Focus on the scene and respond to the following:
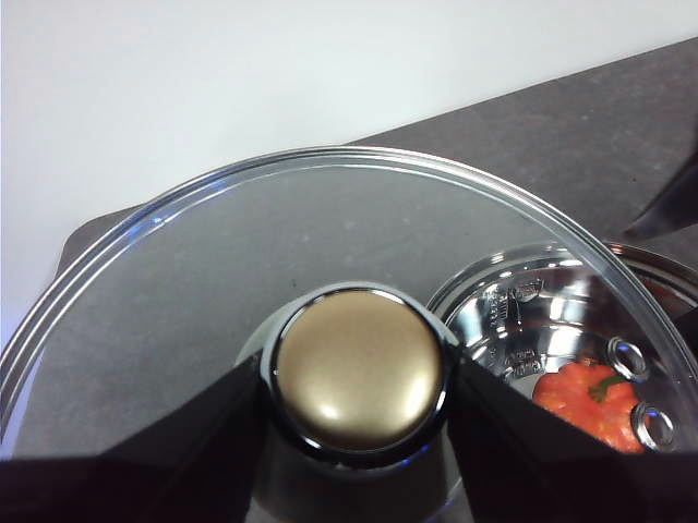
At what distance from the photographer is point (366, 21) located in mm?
705

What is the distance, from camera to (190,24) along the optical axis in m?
0.653

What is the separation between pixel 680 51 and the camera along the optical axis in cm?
86.6

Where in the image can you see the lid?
(196, 262)

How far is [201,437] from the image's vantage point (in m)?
0.085

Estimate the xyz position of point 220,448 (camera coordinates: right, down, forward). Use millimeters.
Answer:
(-25, 35, 92)

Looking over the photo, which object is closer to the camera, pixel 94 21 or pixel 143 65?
pixel 94 21

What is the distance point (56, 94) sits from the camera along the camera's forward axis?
2.201ft

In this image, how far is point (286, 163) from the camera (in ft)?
0.683

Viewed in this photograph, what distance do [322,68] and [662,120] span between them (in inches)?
19.97

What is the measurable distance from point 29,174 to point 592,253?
811 mm

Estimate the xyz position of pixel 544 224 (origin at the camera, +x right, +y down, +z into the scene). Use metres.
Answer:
(0.074, -0.015, 0.197)

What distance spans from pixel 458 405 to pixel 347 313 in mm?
32

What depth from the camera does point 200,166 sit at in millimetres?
796

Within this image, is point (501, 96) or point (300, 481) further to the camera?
point (501, 96)

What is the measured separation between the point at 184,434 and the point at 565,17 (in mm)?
864

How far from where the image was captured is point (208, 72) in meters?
0.700

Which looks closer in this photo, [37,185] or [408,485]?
[408,485]
